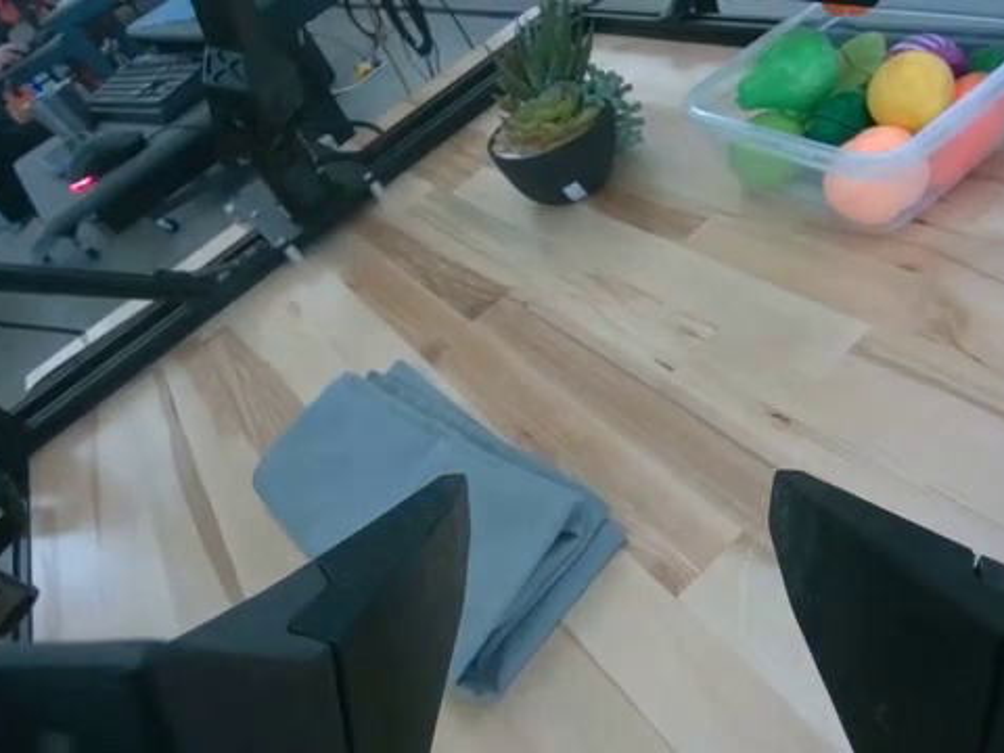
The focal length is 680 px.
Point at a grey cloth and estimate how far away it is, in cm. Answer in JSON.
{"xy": [379, 436], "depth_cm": 42.4}
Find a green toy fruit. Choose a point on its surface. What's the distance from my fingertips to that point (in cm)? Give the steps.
Where the fingertips would meet: pixel (622, 495), depth ≈ 10.9 cm
Green toy fruit: pixel (789, 80), depth ≈ 42.7 cm
Forward = object depth - fingertip depth = 42.7 - 10.9 = 31.8 cm
Right of the fingertips ≈ 13.7 cm
Down from the fingertips ≈ -20.8 cm
Straight-line distance = sqrt(forward^2 + right^2 + down^2) = sqrt(31.8^2 + 13.7^2 + (-20.8)^2) = 40.4 cm
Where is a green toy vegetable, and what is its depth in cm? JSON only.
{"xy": [839, 118], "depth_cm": 41.6}
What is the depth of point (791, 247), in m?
0.418
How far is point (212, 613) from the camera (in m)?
0.405
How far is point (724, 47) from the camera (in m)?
0.625
